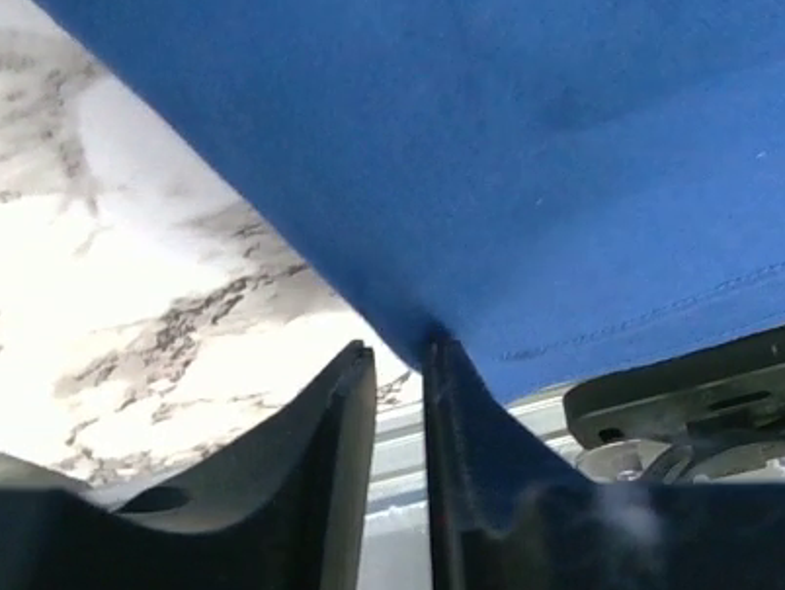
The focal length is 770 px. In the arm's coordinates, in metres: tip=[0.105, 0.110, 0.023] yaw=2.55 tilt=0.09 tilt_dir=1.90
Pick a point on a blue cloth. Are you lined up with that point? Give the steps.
Blue cloth: pixel (606, 75)
Going straight down, the gripper lands at: (397, 317)
Offset right in the image ≈ 0.032 m
Offset up in the image ≈ 0.060 m
Image right, in the arm's axes = (cos(yaw), sin(yaw)) = (cos(2.55), sin(2.55)) = (-0.830, 0.558)
Image up, in the arm's axes = (-sin(yaw), cos(yaw)) = (-0.558, -0.830)
Move = offset right × image right + offset up × image up = 0.032 × (-0.830, 0.558) + 0.060 × (-0.558, -0.830) = (-0.060, -0.032) m
Goal = tip + move = (0.105, 0.110) + (-0.060, -0.032) = (0.045, 0.078) m
Length of the move = √((-0.060)² + (-0.032)²) = 0.068 m
Lined up (within 0.02 m)? 0.068 ≥ 0.02, so no
